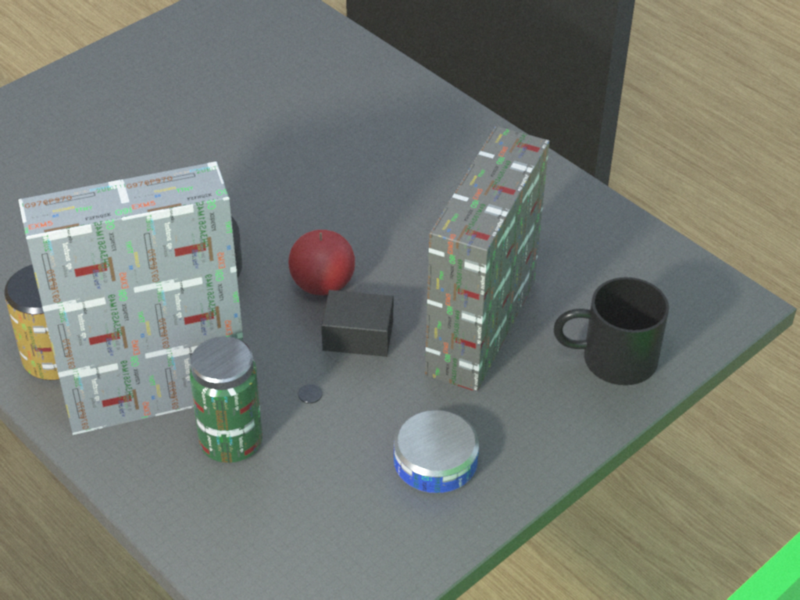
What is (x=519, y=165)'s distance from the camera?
1505 mm

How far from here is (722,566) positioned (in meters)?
2.277

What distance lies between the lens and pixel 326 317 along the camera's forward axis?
5.197 ft

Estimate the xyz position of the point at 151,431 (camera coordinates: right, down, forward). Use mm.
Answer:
(-256, 135, 1526)

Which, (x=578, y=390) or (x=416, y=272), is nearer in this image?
(x=578, y=390)

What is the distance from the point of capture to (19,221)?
1.745 metres

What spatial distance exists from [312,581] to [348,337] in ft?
0.961

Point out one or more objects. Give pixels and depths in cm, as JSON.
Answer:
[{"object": "jar", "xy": [226, 399], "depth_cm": 142.2}]

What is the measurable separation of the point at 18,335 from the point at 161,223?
271 millimetres

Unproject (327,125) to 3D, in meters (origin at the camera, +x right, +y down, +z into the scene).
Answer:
(-0.091, -0.221, 1.875)

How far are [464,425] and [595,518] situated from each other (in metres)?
0.909

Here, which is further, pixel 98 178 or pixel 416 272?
pixel 98 178

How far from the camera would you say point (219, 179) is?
137.8 cm

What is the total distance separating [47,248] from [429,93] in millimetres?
719

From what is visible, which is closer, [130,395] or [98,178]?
[130,395]

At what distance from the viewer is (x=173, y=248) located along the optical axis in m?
1.385

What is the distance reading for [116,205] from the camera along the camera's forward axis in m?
1.352

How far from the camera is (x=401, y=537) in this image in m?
1.437
